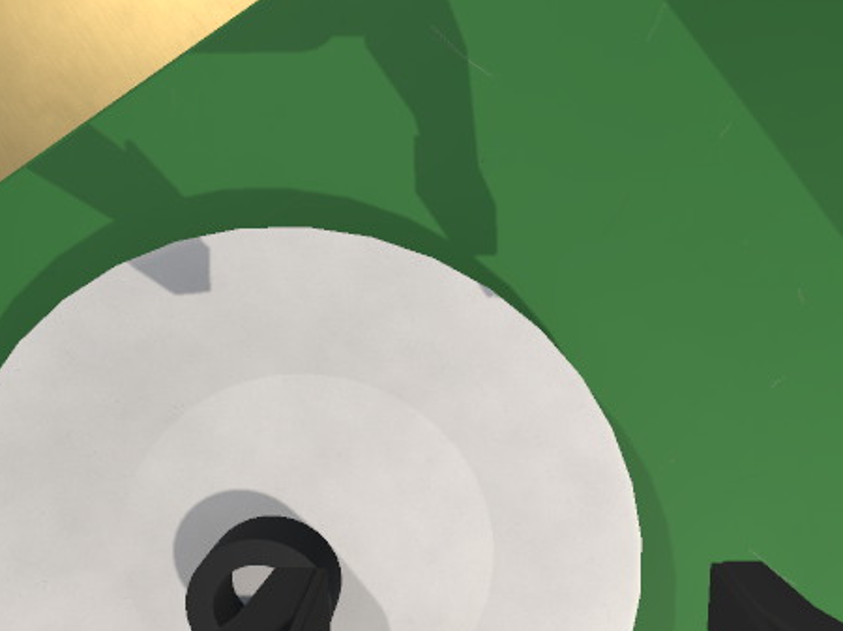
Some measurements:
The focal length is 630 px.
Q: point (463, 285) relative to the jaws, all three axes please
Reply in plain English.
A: I'd say 1.1 centimeters to the left, 5.7 centimeters up and 9.0 centimeters forward.
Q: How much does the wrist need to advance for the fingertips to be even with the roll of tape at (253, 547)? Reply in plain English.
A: Roughly 8.5 centimeters ahead of the tips.
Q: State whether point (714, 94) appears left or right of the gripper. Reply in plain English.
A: It's right for point (714, 94).
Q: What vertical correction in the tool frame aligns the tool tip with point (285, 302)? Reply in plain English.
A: Point (285, 302) is 5.1 centimeters up.
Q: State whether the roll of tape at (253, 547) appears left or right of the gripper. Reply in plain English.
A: Hmm, left.
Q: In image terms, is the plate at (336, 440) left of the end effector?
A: Yes
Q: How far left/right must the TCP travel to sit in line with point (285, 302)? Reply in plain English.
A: That's 7.2 centimeters to the left.
